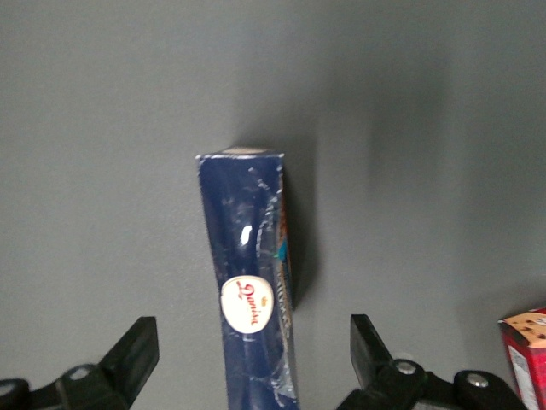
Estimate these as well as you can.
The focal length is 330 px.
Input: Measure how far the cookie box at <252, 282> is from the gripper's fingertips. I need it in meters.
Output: 0.028 m
